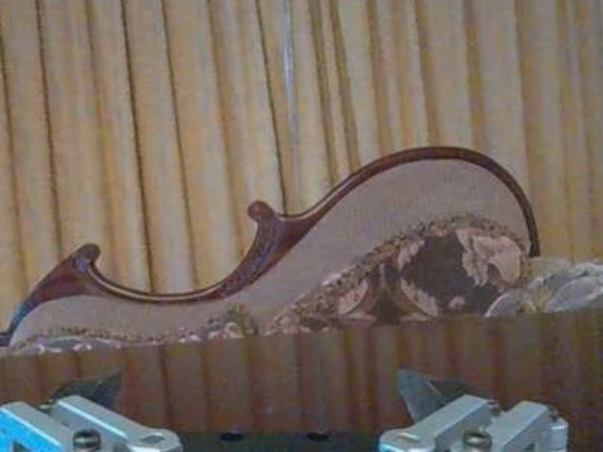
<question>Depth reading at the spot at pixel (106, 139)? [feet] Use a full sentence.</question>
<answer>Measured from the camera, the spot at pixel (106, 139) is 7.5 ft away.</answer>
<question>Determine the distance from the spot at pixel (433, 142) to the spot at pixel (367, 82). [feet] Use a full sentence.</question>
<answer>distance from the spot at pixel (433, 142) to the spot at pixel (367, 82) is roughly 1.1 ft</answer>
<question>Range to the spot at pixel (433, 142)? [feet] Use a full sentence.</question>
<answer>Along the camera's viewing axis, the spot at pixel (433, 142) is 7.8 ft out.</answer>
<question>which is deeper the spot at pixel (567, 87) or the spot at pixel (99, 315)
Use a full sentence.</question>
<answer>Measured from the camera, the farther of the spot at pixel (567, 87) and the spot at pixel (99, 315) is the spot at pixel (567, 87).</answer>
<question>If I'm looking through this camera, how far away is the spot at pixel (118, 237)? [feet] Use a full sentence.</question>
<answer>In this image, the depth of the spot at pixel (118, 237) is roughly 7.6 ft.</answer>
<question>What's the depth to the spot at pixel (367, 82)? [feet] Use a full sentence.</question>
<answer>The spot at pixel (367, 82) is at a depth of 7.7 ft.</answer>
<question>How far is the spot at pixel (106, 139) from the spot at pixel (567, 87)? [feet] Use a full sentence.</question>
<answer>In the real scene, the spot at pixel (106, 139) and the spot at pixel (567, 87) are separated by 5.9 ft, point to point.</answer>
